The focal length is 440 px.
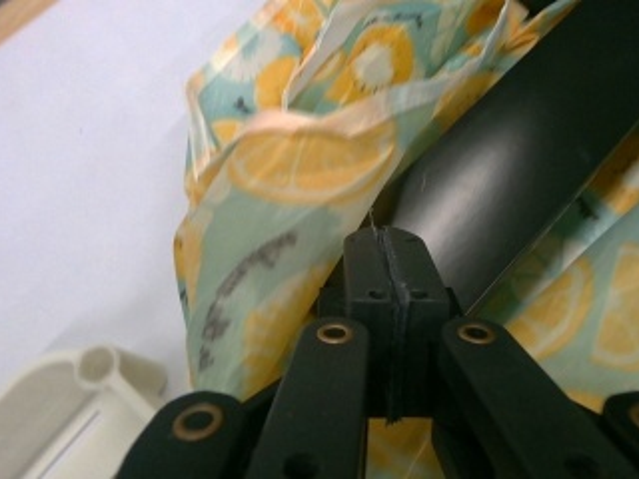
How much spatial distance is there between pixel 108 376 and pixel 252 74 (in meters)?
0.13

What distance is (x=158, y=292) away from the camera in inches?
8.15

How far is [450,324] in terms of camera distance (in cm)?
7.6

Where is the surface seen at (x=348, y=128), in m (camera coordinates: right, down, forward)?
(0.008, -0.031, 0.122)

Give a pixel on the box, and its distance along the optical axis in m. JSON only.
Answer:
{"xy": [530, 128], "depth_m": 0.151}

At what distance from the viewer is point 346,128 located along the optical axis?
122 millimetres

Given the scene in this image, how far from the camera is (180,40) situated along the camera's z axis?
280 mm

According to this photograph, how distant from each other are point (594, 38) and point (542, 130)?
0.05 m

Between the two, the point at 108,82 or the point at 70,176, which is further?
the point at 108,82

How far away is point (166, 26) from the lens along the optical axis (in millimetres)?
289

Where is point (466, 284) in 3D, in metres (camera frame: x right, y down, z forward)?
(0.041, 0.013, 0.119)

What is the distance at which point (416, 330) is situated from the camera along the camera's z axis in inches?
3.14

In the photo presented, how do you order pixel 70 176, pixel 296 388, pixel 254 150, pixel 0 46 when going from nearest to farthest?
pixel 296 388, pixel 254 150, pixel 70 176, pixel 0 46

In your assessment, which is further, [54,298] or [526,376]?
[54,298]

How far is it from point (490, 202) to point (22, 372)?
176 millimetres

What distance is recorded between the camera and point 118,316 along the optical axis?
0.20 m

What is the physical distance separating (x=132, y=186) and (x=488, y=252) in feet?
0.61

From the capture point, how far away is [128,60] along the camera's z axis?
11.03 inches
